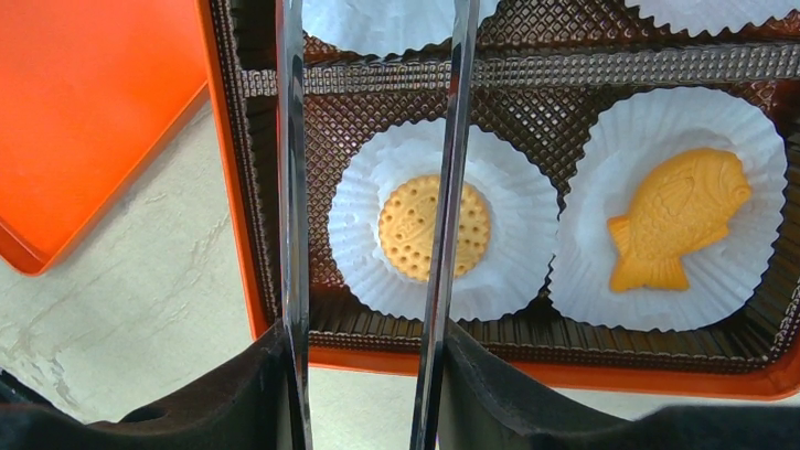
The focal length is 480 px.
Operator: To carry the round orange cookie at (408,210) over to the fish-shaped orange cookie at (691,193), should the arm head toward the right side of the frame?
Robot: yes
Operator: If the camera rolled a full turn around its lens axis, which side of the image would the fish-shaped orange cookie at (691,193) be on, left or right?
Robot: right
